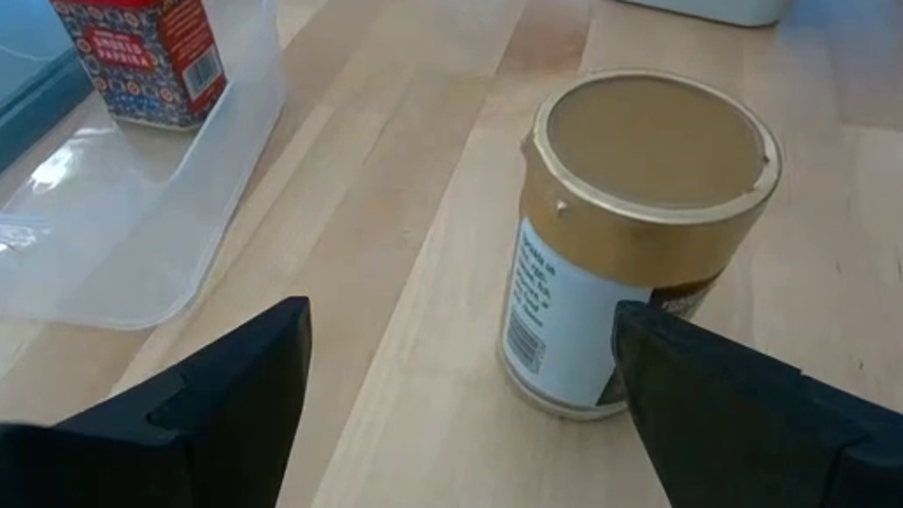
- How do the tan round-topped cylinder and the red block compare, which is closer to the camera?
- The tan round-topped cylinder.
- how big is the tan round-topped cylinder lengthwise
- About 0.115 m.
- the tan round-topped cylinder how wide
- About 0.054 m.
